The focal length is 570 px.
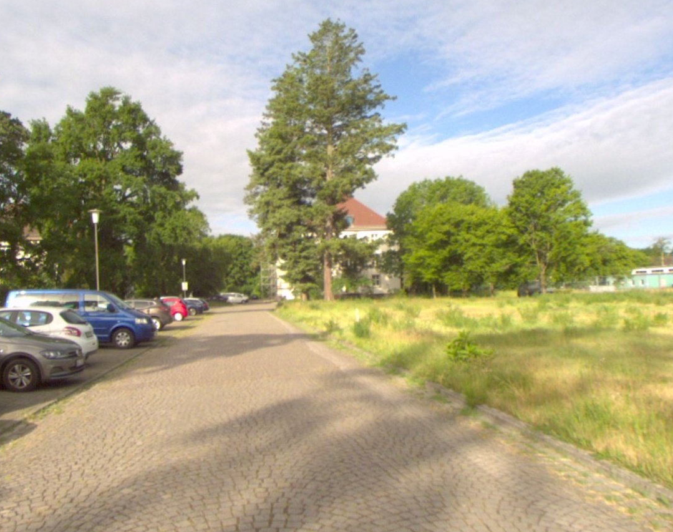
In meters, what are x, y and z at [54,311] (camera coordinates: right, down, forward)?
(-6.86, 1.10, 13.03)

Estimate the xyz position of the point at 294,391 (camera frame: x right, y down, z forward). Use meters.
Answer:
(-0.75, 2.17, 9.61)

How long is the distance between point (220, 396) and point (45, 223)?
191 feet

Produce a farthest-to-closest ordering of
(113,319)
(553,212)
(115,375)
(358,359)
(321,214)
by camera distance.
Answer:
(321,214) > (553,212) > (113,319) > (358,359) > (115,375)

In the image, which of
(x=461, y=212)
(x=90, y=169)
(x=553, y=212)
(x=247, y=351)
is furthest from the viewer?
(x=461, y=212)

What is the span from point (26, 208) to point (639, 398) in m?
58.7

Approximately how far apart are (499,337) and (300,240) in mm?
43120

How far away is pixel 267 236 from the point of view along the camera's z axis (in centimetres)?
6485

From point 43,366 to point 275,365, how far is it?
5188 millimetres

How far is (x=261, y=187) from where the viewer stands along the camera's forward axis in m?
63.5

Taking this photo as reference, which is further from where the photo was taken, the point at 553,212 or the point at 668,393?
the point at 553,212

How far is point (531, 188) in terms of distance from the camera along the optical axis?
50.8 meters

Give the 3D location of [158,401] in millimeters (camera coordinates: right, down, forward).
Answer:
(-2950, 2213, 8913)

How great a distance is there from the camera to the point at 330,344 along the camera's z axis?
62.3ft

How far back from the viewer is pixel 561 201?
50602mm

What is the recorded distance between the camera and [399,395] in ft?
31.5

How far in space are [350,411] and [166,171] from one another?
226 feet

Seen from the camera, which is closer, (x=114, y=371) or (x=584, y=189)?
(x=114, y=371)

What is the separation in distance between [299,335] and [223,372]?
10902 mm

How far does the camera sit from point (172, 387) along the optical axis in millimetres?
10144

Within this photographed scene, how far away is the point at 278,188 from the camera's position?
60.2 metres

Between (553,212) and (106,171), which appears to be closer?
(553,212)

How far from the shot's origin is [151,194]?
2509 inches
